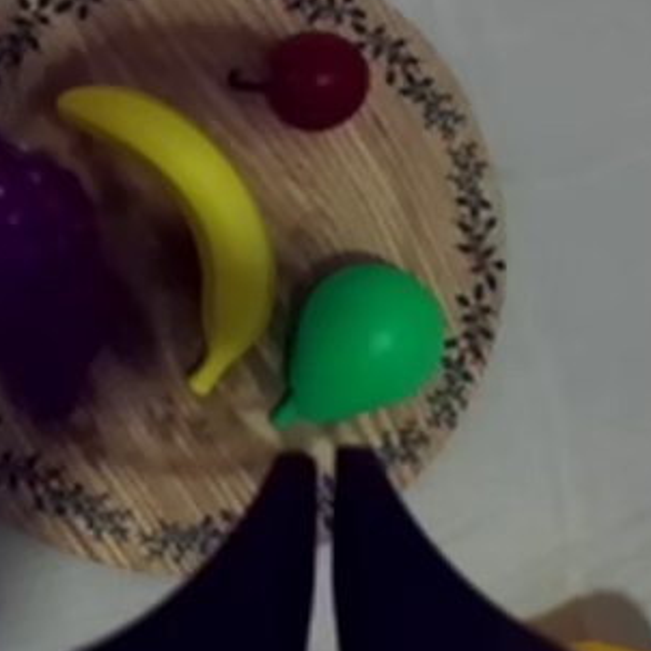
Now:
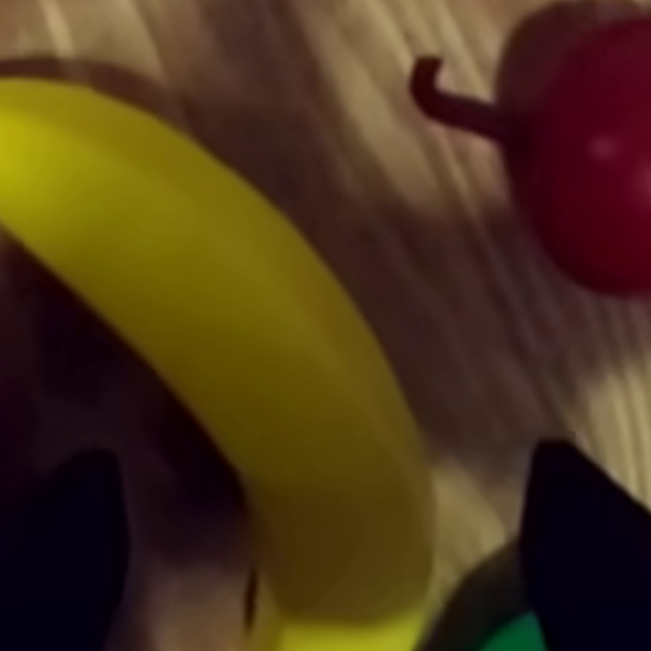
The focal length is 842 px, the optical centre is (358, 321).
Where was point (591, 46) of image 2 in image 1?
[283, 44]
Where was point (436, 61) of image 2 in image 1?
[236, 70]
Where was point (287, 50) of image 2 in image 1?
[181, 73]
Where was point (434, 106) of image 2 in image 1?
[237, 86]
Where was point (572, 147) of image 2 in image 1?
[281, 75]
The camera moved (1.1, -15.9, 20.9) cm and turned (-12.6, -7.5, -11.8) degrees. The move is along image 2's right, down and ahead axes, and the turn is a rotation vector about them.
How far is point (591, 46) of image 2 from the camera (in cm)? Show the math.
Match in image 1: (283, 44)
Lens distortion: too large to triangulate
Estimated depth ≈ 11.9 cm
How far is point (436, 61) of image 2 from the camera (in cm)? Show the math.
Match in image 1: (236, 70)
Lens distortion: too large to triangulate
Estimated depth ≈ 14.2 cm
